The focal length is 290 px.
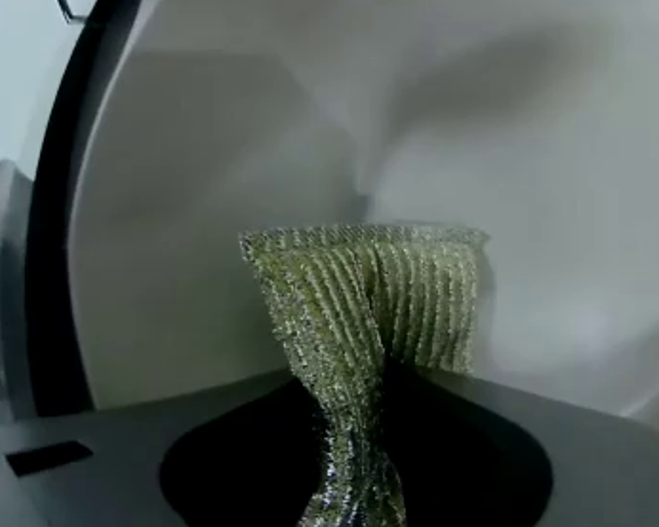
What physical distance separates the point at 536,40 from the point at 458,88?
4.5 centimetres

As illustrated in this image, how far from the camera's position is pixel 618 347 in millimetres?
76

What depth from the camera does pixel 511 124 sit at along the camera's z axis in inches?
3.93

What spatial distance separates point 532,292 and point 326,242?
83mm

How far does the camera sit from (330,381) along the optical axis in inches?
3.72

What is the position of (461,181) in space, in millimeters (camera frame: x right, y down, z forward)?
(57, -35, 112)

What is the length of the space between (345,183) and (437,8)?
9.9cm

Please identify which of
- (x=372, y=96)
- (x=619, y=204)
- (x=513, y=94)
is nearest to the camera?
(x=619, y=204)

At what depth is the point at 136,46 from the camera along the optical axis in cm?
7.6

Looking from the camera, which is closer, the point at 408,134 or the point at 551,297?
the point at 551,297

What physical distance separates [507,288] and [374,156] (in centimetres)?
8.5

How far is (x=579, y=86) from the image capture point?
0.265ft

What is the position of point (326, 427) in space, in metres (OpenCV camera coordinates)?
(-0.002, 0.056, 0.095)

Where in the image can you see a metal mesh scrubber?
(372, 293)

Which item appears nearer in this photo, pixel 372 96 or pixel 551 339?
pixel 551 339

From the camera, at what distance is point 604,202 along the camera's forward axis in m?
0.080

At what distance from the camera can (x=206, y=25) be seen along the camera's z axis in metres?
0.086

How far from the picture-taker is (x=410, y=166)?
0.406 feet
